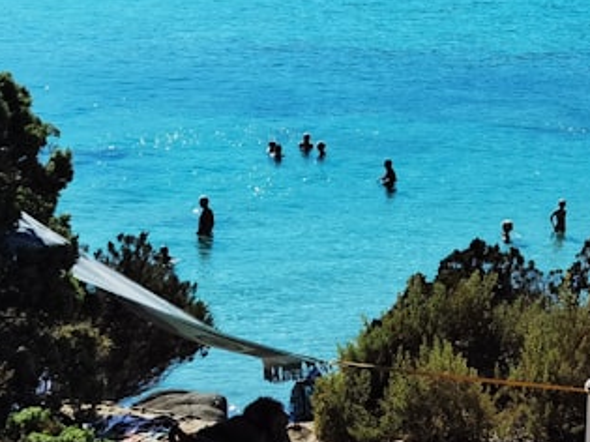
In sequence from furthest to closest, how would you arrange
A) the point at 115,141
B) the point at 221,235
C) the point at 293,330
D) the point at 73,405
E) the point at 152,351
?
the point at 115,141, the point at 221,235, the point at 293,330, the point at 152,351, the point at 73,405

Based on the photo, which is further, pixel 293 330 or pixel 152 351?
pixel 293 330

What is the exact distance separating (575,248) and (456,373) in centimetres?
1393

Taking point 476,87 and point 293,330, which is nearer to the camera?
point 293,330

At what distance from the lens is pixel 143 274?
56.6ft

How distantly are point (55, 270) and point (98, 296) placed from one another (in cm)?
175

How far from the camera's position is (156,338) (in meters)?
16.2

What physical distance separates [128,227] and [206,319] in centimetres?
979

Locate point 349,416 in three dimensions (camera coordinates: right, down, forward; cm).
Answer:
(47, 166, 1376)

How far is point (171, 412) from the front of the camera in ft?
48.2

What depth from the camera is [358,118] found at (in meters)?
36.2

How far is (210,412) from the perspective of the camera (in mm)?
14806

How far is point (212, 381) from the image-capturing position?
68.2 ft

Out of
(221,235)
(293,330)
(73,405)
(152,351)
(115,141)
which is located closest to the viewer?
(73,405)

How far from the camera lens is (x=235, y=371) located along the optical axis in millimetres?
21309

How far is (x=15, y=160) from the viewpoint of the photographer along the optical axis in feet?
46.6

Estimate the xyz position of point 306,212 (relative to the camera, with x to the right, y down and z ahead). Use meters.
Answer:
(0.21, -0.15, 29.15)

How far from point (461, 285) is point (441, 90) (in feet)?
80.9

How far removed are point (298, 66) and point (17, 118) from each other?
28.6 metres

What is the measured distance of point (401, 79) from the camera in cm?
4064

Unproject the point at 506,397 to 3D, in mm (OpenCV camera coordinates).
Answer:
(1767, 1479, 13447)

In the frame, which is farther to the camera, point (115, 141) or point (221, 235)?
point (115, 141)

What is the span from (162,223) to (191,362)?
23.7 feet
